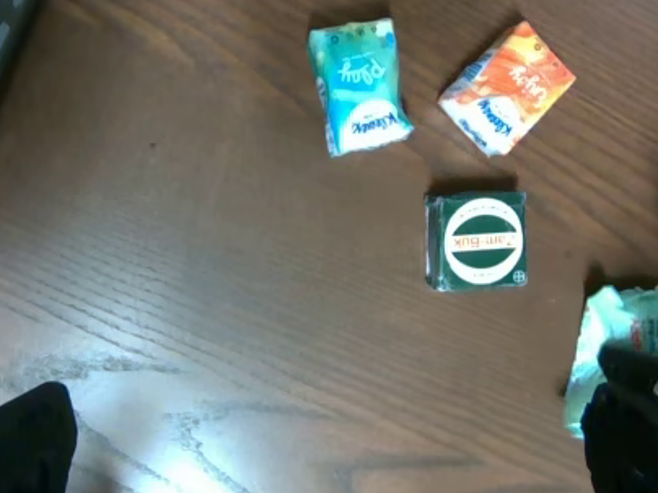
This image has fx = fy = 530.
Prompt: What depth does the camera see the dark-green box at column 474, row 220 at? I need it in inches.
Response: 13.4 inches

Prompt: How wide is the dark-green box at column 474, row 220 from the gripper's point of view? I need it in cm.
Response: 6.5 centimeters

